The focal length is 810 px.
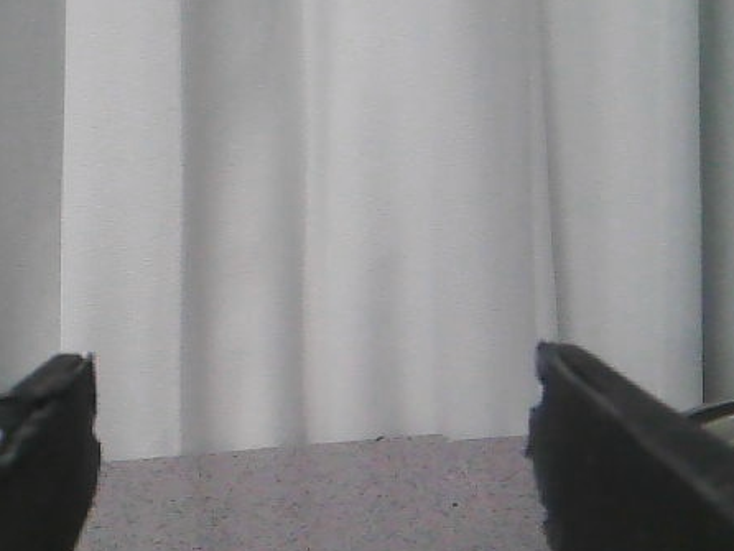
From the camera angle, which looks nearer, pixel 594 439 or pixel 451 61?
pixel 594 439

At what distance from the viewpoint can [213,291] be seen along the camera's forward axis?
615 millimetres

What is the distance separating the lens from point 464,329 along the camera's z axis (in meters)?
0.628

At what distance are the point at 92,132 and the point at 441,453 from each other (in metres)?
0.349

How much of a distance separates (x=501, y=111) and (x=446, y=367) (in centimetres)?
19.9

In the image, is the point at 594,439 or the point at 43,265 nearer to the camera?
the point at 594,439

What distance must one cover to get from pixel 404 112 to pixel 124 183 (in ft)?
0.693

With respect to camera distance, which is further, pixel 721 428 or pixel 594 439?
pixel 721 428

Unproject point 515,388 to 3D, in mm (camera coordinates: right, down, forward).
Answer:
(114, 86, 644)

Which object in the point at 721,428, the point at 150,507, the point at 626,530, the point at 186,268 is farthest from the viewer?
the point at 186,268

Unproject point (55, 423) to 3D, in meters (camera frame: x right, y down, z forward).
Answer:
(-0.035, 0.017, 0.091)

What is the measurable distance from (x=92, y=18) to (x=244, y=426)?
1.068 feet

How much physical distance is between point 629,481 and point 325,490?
19.80 inches

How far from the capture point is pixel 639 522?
8.7 centimetres

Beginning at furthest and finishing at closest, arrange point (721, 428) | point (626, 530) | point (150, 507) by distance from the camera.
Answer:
point (150, 507) > point (721, 428) > point (626, 530)

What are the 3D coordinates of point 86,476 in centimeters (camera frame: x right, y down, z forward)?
(-3.4, 2.4, 9.9)

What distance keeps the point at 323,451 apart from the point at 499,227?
0.216 meters

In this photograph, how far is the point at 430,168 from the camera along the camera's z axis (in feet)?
1.976

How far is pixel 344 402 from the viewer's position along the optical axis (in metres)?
0.645

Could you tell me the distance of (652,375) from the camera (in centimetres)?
66.1

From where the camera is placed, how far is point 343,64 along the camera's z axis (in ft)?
1.938

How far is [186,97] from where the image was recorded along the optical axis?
56.7 cm

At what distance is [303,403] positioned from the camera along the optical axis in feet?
2.135
